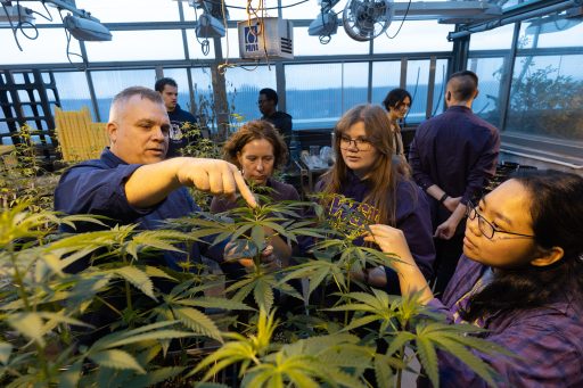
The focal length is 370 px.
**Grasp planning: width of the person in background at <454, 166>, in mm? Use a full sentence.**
The person in background at <454, 166> is approximately 418 mm in width.

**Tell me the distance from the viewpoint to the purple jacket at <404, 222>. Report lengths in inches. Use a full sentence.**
Along the camera's viewing axis, the purple jacket at <404, 222> is 45.1 in out.

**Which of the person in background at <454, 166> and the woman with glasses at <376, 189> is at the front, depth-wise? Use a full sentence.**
Between the person in background at <454, 166> and the woman with glasses at <376, 189>, the one more in the foreground is the woman with glasses.

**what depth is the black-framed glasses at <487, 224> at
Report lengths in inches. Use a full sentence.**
From the lens, the black-framed glasses at <487, 224> is about 31.9 in away.

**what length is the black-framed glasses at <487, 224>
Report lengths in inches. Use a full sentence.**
The longest measurement of the black-framed glasses at <487, 224> is around 6.2 in.

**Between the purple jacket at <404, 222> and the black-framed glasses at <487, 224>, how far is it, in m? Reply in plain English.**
Straight-line distance, the black-framed glasses at <487, 224> to the purple jacket at <404, 222>: 0.346 m.

